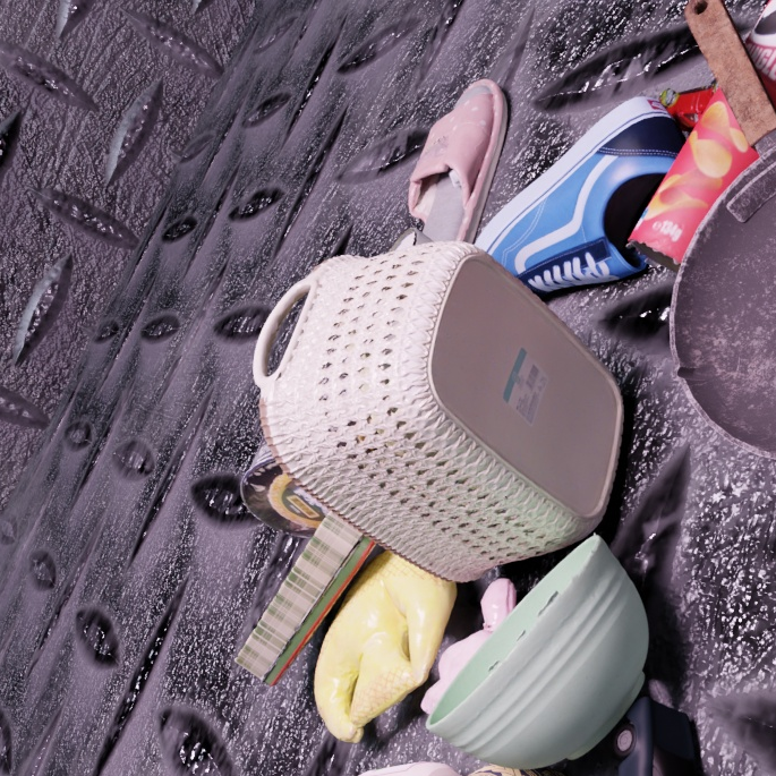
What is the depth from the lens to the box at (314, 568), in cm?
87.0
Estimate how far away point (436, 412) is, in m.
0.632
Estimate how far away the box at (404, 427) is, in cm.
87.0
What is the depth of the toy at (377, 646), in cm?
81.4
